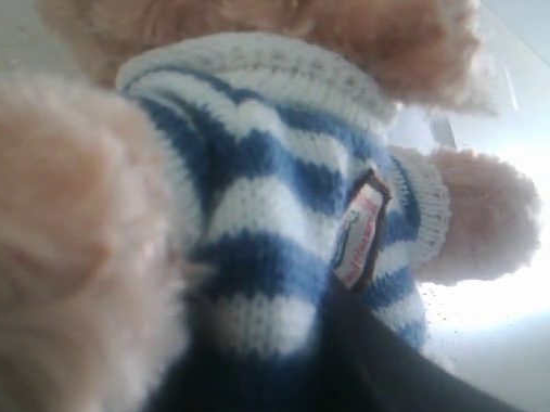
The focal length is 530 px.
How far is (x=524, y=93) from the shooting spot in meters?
0.982

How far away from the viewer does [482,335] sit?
0.504 m

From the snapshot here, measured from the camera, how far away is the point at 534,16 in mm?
1067

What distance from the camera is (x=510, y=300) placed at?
23.37 inches

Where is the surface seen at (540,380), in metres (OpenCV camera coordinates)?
(0.283, 0.185, 0.596)

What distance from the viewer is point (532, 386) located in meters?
0.570

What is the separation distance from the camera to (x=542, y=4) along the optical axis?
103.1cm

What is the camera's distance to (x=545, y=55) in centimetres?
125.1

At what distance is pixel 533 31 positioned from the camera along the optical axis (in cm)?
112.6

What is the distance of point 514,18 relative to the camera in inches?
41.61
